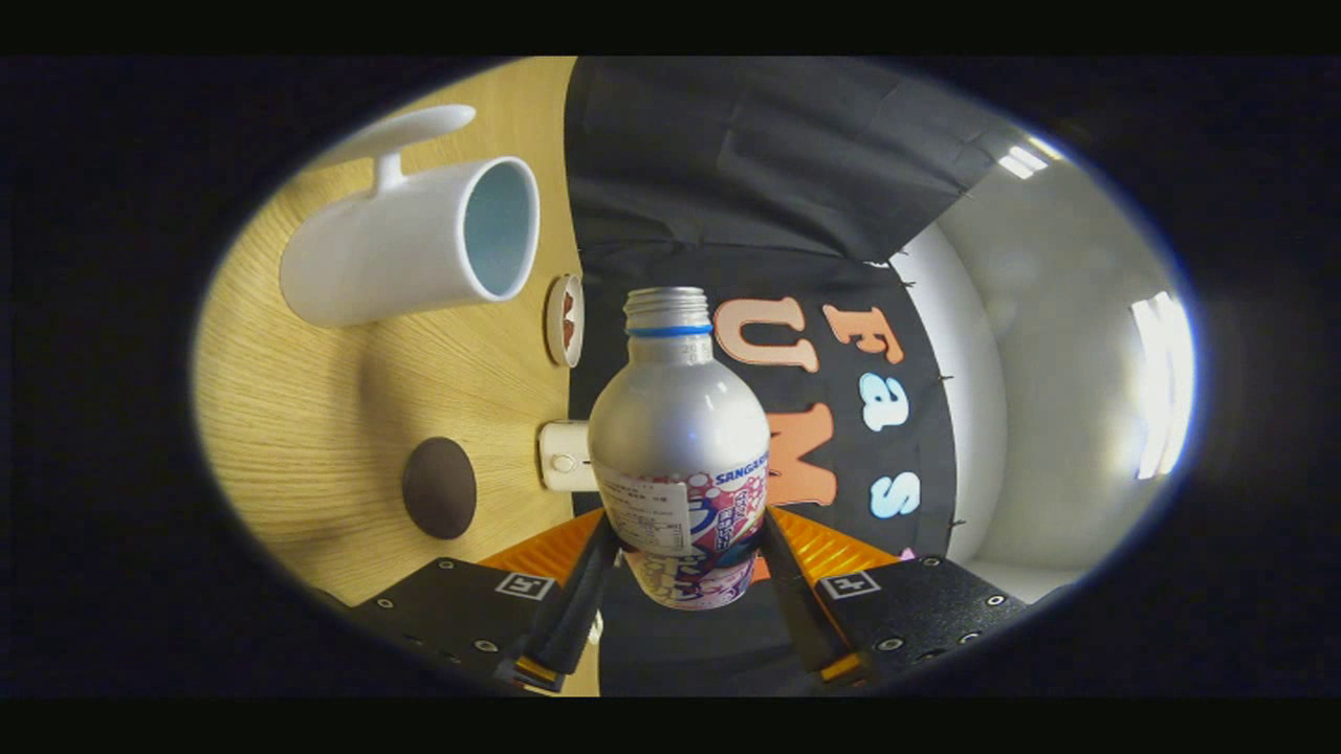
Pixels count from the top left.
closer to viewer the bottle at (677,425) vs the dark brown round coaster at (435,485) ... the bottle
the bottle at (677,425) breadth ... 0.060m
